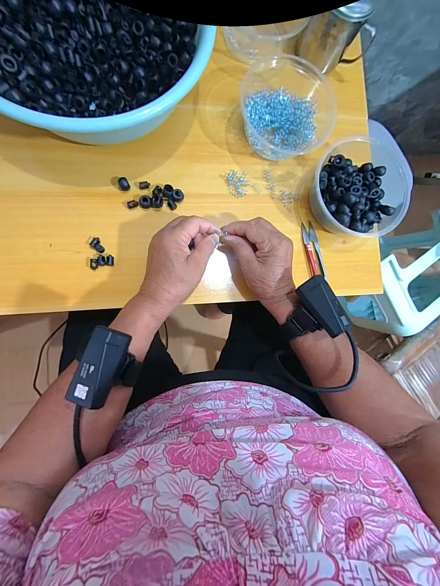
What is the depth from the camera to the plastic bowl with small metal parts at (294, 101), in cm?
36.3
